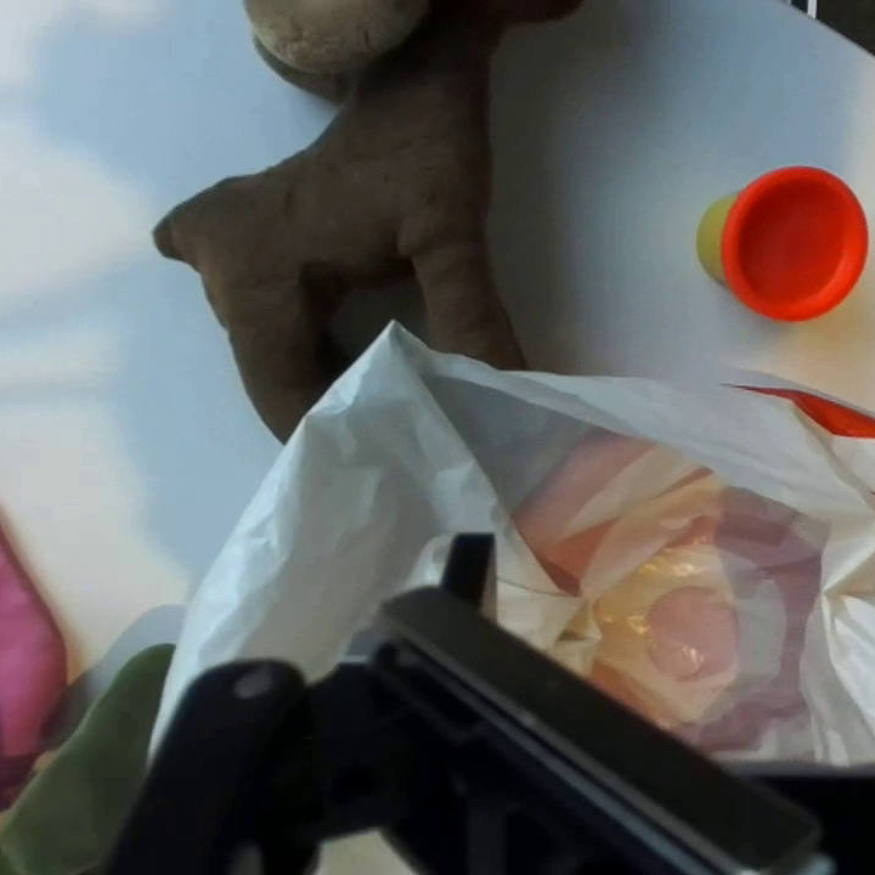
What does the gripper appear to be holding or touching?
a white plastic bag

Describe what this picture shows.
A black gripper is at a crumpled white plastic bag on a pale surface, with a brown plush animal, a small yellow tub with a red lid, and pink and green soft items around it.

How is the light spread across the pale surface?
uneven, with bright patches and shadows

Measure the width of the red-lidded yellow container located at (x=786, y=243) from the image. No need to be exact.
Approx. 5 cm.

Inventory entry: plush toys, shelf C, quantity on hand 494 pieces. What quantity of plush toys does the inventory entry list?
494 pieces

